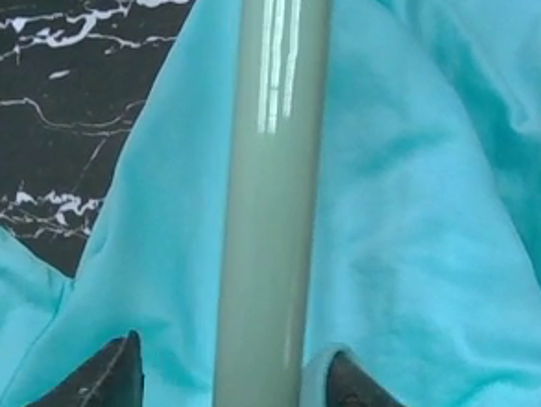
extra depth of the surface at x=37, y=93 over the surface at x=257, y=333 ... 28 centimetres.
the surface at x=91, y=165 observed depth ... 35 centimetres.
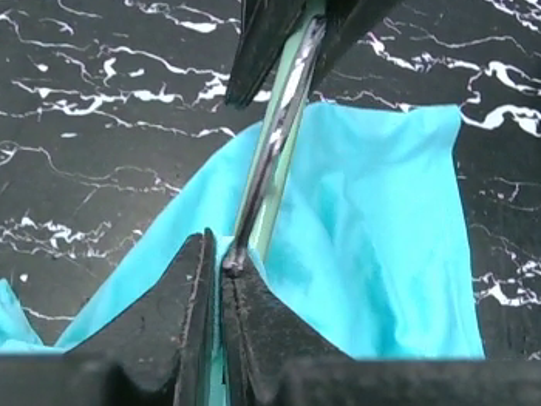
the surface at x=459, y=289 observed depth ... 40 centimetres.
